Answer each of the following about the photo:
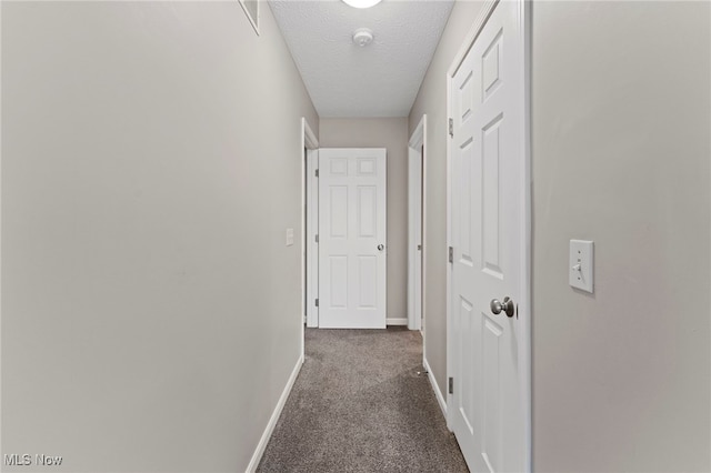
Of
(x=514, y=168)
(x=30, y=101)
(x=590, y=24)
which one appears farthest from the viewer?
(x=514, y=168)

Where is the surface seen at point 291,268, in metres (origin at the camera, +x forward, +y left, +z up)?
(2.41, 0.47, -0.23)

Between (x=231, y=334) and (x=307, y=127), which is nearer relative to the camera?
(x=231, y=334)

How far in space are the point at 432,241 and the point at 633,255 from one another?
5.84 ft

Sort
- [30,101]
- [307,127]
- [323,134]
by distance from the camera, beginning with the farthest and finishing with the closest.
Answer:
[323,134] > [307,127] > [30,101]

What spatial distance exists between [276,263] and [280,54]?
1308 millimetres

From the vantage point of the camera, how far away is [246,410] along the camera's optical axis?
57.8 inches

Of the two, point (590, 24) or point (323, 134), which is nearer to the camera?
point (590, 24)

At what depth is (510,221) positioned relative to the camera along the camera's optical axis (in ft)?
3.74

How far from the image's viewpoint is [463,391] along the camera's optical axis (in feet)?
5.38

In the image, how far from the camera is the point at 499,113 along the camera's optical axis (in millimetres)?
1197

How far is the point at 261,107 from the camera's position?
1.71m

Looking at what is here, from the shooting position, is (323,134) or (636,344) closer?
(636,344)

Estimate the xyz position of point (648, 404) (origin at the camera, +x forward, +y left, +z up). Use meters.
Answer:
(0.61, -0.54, -0.31)

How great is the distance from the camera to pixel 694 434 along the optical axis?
0.52 metres

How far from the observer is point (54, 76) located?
0.58m

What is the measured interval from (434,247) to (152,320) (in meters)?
1.86

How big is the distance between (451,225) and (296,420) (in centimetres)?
146

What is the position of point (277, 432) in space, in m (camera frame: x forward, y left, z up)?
(1.84, 0.44, -1.10)

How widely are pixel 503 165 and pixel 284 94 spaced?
158cm

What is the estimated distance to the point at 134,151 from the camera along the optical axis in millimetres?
769

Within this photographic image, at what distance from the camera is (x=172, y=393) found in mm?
921

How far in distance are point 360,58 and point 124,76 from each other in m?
2.00
